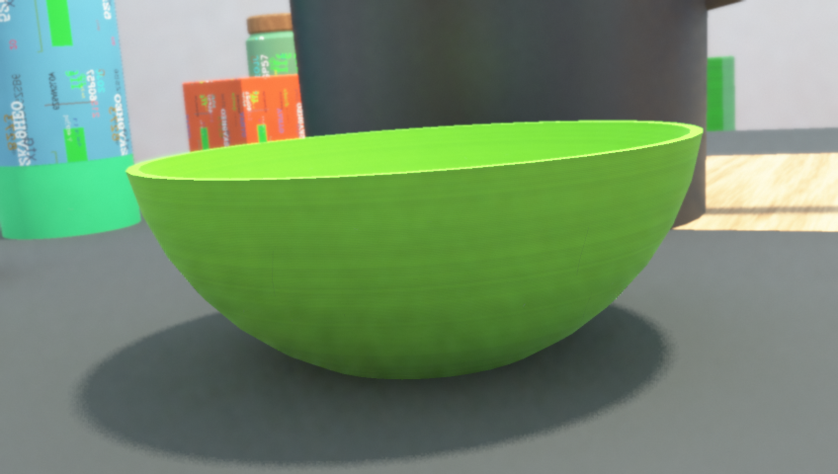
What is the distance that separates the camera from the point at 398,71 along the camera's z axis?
0.38 metres

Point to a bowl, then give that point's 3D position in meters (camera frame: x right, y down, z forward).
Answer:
(420,236), at (0.000, 0.000, 0.185)

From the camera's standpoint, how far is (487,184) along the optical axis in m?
0.18

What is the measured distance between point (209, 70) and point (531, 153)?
303.1cm

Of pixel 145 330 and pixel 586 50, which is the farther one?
pixel 586 50

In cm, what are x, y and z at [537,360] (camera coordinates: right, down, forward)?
(3.0, 3.1, 23.8)

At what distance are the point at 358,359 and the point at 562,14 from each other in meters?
0.20

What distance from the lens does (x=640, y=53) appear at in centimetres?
38.0

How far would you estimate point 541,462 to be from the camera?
0.579 ft

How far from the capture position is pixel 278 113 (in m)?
0.67

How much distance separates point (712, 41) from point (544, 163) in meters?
3.22

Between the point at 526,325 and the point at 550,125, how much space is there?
0.12 meters

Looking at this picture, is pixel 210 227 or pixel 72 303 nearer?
pixel 210 227

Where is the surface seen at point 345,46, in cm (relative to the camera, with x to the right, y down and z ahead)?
(-3.1, -8.0, 39.4)

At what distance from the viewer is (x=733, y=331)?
25.1 cm

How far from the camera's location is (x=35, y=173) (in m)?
0.50

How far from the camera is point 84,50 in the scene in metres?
0.50
